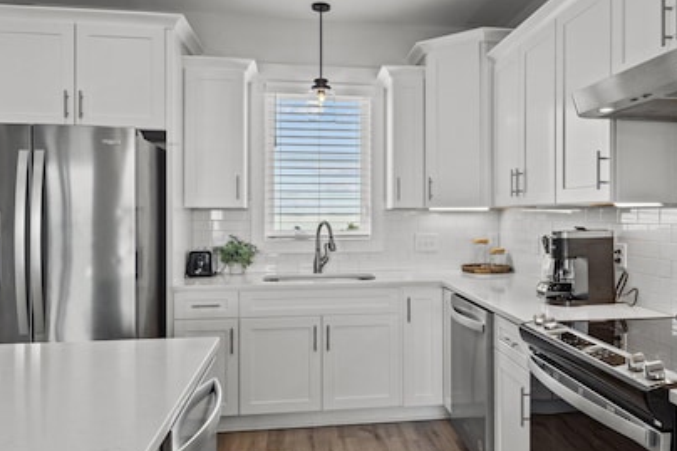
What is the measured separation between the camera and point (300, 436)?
3.34 meters

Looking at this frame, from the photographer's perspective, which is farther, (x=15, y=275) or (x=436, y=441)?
(x=436, y=441)

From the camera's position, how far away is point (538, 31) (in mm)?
2718

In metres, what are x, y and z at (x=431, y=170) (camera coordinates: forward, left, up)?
(3.61, -0.62, 0.36)

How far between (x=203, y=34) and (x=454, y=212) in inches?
86.6

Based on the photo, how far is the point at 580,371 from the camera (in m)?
1.65

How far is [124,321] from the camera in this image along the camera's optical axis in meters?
2.85

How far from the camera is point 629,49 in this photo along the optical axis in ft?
6.09

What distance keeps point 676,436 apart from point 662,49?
1.15 m

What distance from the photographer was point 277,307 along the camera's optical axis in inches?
133

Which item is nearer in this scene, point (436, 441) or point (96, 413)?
point (96, 413)

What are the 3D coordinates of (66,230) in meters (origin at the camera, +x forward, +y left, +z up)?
(2.78, 1.31, -0.02)

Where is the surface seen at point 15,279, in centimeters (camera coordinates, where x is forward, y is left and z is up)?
(271, 151, -25)

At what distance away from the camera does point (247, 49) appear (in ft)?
13.1

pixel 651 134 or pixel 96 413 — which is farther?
pixel 651 134

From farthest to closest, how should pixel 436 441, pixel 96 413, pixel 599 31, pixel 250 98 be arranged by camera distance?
pixel 250 98 > pixel 436 441 > pixel 599 31 > pixel 96 413

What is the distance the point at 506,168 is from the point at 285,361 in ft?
5.76

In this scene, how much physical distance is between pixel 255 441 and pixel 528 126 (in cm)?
236

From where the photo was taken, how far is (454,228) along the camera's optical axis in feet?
13.2

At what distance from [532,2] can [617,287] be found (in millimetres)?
2035

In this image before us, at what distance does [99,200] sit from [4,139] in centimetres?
50

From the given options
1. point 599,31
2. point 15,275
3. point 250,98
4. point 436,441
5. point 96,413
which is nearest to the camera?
point 96,413

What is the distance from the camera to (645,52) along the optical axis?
5.77ft
